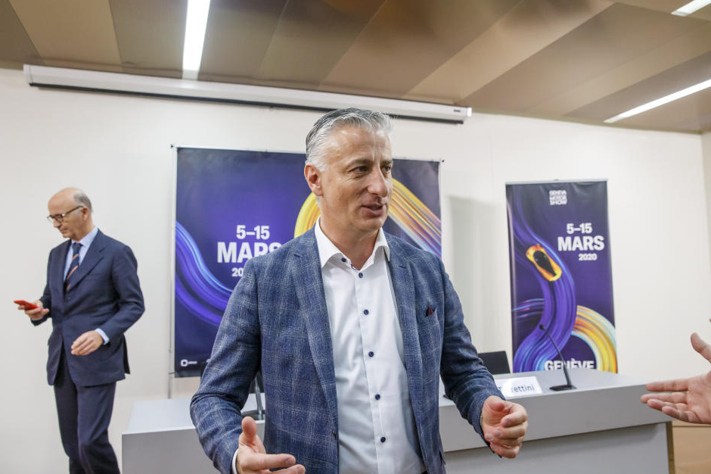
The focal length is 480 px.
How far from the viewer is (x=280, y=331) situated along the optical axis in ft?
3.69

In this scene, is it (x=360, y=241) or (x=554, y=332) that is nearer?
(x=360, y=241)

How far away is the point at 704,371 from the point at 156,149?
19.8 feet

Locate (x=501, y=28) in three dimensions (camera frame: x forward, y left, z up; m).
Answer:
(3.22, -0.98, 1.39)

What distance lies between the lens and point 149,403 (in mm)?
2171

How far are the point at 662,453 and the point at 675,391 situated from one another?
1.40 meters

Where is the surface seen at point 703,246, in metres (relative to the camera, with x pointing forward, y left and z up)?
(5.67, -4.09, -0.11)

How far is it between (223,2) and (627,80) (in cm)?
344

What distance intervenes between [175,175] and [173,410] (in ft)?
6.44

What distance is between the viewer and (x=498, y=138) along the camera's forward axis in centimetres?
496

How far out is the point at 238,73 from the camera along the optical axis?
3772mm

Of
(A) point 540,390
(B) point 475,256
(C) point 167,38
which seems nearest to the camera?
(A) point 540,390

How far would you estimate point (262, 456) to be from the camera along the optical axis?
868mm

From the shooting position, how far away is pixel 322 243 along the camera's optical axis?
1.27 meters

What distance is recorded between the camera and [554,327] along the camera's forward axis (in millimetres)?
4181

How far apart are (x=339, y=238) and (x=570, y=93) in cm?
402

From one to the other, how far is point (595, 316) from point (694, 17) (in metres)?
2.36

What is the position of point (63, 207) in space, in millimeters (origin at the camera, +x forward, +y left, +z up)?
(2890, 1760, 175)

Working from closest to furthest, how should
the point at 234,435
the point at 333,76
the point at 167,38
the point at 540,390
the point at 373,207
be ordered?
1. the point at 234,435
2. the point at 373,207
3. the point at 540,390
4. the point at 167,38
5. the point at 333,76

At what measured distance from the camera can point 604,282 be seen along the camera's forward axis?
421 cm

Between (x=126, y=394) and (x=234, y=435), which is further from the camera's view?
(x=126, y=394)

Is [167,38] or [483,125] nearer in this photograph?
[167,38]

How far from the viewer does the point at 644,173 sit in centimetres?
552
